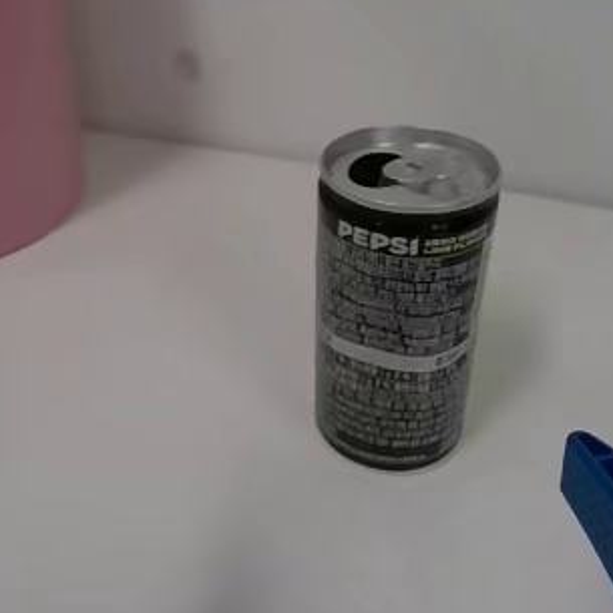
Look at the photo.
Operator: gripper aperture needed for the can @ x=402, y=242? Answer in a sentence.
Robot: Width-wise, the can @ x=402, y=242 comes in at 4.8 centimeters.
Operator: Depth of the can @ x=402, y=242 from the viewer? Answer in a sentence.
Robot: In this image, the depth of the can @ x=402, y=242 is roughly 21.2 centimeters.
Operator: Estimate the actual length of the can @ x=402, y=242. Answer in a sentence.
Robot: The maximum extent of the can @ x=402, y=242 is roughly 10.9 centimeters.
